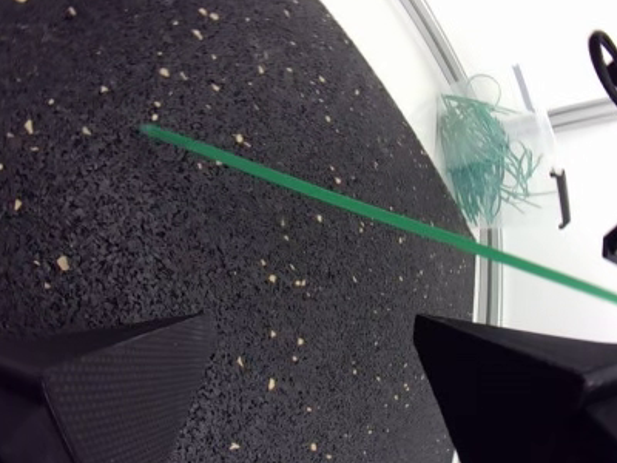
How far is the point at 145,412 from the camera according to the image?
64 mm

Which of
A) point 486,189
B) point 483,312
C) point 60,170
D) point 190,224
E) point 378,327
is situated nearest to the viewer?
point 60,170

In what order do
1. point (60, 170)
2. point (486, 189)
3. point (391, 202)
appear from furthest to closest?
point (486, 189)
point (391, 202)
point (60, 170)

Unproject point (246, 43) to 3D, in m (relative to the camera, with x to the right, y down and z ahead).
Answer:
(-0.042, -0.123, 0.204)

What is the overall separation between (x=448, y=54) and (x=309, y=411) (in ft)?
2.292

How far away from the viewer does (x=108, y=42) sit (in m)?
0.132

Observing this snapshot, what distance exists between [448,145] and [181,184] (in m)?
0.422

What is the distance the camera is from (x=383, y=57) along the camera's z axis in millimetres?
408

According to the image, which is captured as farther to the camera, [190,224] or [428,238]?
[428,238]

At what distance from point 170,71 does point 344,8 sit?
0.288 m

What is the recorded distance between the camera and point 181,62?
0.540 ft

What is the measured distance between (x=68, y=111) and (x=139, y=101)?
1.45 inches

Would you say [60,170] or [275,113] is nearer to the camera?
[60,170]

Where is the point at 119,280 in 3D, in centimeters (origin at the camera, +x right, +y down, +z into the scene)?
(-7.8, 2.0, 12.9)

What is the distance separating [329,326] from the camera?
0.223 metres

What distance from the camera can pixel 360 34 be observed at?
0.367 m

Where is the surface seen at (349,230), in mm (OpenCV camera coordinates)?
(30, -1, 257)

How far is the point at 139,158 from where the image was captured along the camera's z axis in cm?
14.3

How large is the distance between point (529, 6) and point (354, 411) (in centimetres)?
74.9

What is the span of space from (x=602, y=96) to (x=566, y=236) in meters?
0.381

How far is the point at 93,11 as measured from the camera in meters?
0.124

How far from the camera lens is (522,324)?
520 millimetres

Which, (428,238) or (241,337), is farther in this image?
(428,238)
